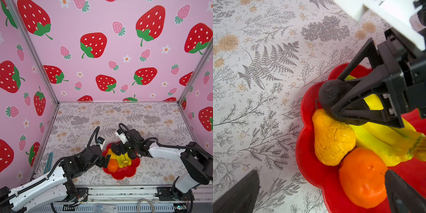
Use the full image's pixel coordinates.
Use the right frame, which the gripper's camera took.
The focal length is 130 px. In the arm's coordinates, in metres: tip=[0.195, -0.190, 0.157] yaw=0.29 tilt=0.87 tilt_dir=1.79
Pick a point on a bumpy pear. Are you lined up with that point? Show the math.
Bumpy pear: at (331, 140)
Spot straight below the gripper: (318, 165)
Error right in the picture ~ 0.015 m
Error up in the picture ~ 0.031 m
Picture right, in the arm's axes = (cos(yaw), sin(yaw)) = (cos(0.29), sin(0.29)) = (0.958, 0.286)
Picture up, in the arm's axes = (-sin(yaw), cos(yaw)) = (-0.286, 0.958)
Move = error right * picture right + error up * picture up = 0.015 * (0.958, 0.286) + 0.031 * (-0.286, 0.958) = (0.006, 0.034) m
New position = tip + move = (0.195, -0.190) + (0.006, 0.034) = (0.201, -0.156) m
Distance to move = sqrt(0.006**2 + 0.034**2) = 0.035 m
Lined up (within 0.02 m)? 0.035 >= 0.02, so no
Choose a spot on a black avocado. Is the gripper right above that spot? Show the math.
Black avocado: at (331, 96)
Spot straight below the gripper: (318, 165)
Error right in the picture ~ 0.013 m
Error up in the picture ~ 0.084 m
Picture right, in the arm's axes = (cos(yaw), sin(yaw)) = (cos(0.29), sin(0.29)) = (0.958, 0.286)
Picture up, in the arm's axes = (-sin(yaw), cos(yaw)) = (-0.286, 0.958)
Move = error right * picture right + error up * picture up = 0.013 * (0.958, 0.286) + 0.084 * (-0.286, 0.958) = (-0.012, 0.084) m
New position = tip + move = (0.195, -0.190) + (-0.012, 0.084) = (0.183, -0.106) m
Distance to move = sqrt((-0.012)**2 + 0.084**2) = 0.085 m
Lined up (within 0.02 m)? 0.085 >= 0.02, so no
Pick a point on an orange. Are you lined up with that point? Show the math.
Orange: at (362, 179)
Spot straight below the gripper: (318, 165)
Error right in the picture ~ 0.054 m
Error up in the picture ~ -0.015 m
Picture right, in the arm's axes = (cos(yaw), sin(yaw)) = (cos(0.29), sin(0.29)) = (0.958, 0.286)
Picture up, in the arm's axes = (-sin(yaw), cos(yaw)) = (-0.286, 0.958)
Move = error right * picture right + error up * picture up = 0.054 * (0.958, 0.286) + (-0.015) * (-0.286, 0.958) = (0.056, 0.001) m
New position = tip + move = (0.195, -0.190) + (0.056, 0.001) = (0.251, -0.189) m
Distance to move = sqrt(0.056**2 + 0.001**2) = 0.056 m
Lined up (within 0.02 m)? 0.056 >= 0.02, so no
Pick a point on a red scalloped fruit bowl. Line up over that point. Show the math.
Red scalloped fruit bowl: at (423, 174)
Spot straight below the gripper: (318, 165)
Error right in the picture ~ 0.164 m
Error up in the picture ~ -0.012 m
Picture right, in the arm's axes = (cos(yaw), sin(yaw)) = (cos(0.29), sin(0.29)) = (0.958, 0.286)
Picture up, in the arm's axes = (-sin(yaw), cos(yaw)) = (-0.286, 0.958)
Move = error right * picture right + error up * picture up = 0.164 * (0.958, 0.286) + (-0.012) * (-0.286, 0.958) = (0.161, 0.035) m
New position = tip + move = (0.195, -0.190) + (0.161, 0.035) = (0.356, -0.155) m
Distance to move = sqrt(0.161**2 + 0.035**2) = 0.165 m
Lined up to begin with (within 0.02 m)? 0.165 >= 0.02, so no
